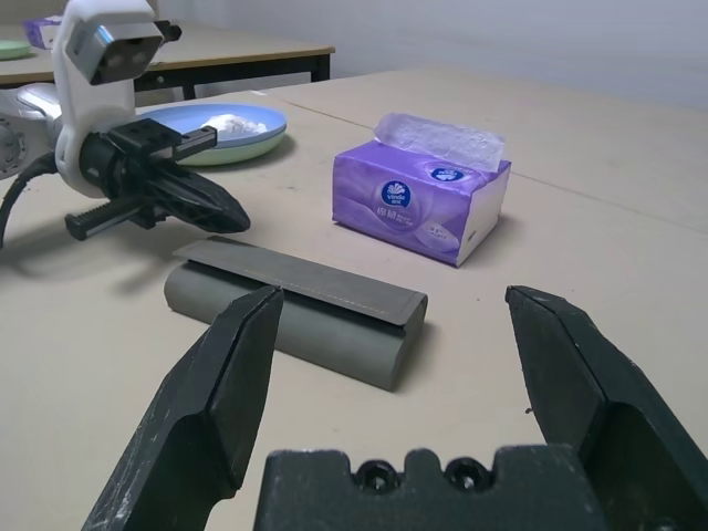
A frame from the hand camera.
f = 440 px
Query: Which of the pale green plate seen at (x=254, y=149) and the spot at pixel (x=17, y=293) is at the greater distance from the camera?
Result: pale green plate seen at (x=254, y=149)
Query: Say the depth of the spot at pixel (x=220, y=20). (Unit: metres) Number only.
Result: 1.929
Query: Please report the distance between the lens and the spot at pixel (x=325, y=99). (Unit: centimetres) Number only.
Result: 83.1
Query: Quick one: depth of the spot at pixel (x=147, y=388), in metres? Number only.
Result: 0.223
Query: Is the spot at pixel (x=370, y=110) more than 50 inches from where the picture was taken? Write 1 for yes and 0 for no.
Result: 0
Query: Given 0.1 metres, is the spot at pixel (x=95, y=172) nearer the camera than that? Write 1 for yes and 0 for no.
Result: 0
